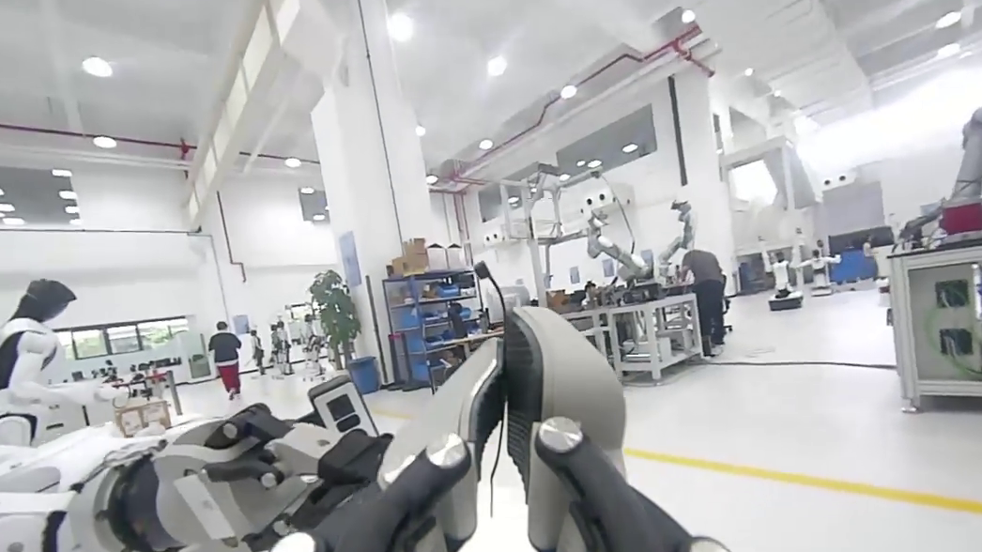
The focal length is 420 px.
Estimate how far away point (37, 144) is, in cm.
594.6
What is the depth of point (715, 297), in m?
4.609
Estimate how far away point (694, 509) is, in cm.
188.3
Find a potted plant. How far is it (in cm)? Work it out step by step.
Location: (329, 293)
Opposite edges: (322, 273), (351, 356)
Size in the image = √((351 − 322)² + (356 − 273)²) = 88 px
Actual size ≈ 106.6 cm
Depth = focal length × actual size ÷ size in the image = 420 × 106.6 ÷ 88 = 508.8 cm
